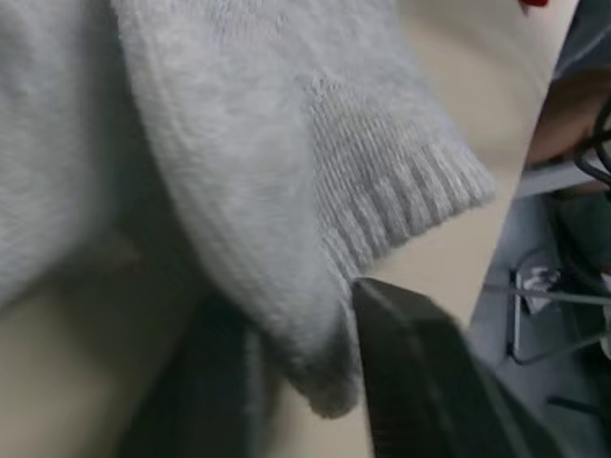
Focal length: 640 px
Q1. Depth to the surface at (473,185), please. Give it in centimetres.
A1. About 12.1 centimetres

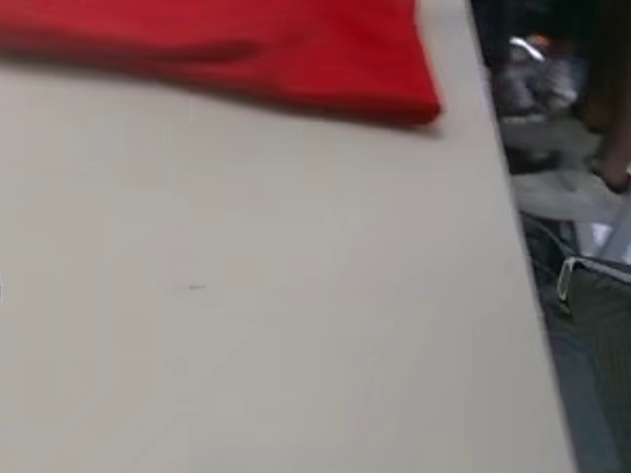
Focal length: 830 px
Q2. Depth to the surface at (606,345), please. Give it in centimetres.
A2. About 9.8 centimetres

